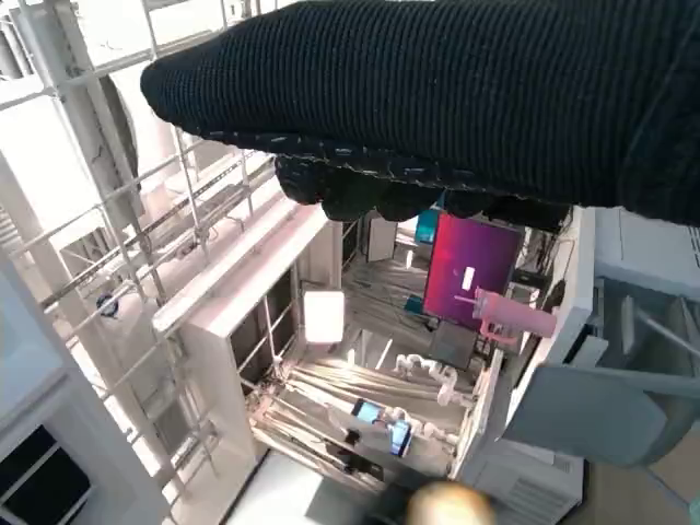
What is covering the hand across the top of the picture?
A ribbed glove
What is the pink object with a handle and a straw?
It is a tumbler-style drink cup.
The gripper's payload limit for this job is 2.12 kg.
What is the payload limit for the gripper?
2.12 kg
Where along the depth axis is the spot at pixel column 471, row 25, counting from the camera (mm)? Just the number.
59
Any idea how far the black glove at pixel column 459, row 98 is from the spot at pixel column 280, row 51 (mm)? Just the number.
30
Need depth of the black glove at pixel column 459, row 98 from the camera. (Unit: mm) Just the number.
61
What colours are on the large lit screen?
The large screen shows red, pink and purple.
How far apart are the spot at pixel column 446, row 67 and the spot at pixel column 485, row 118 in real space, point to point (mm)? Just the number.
9
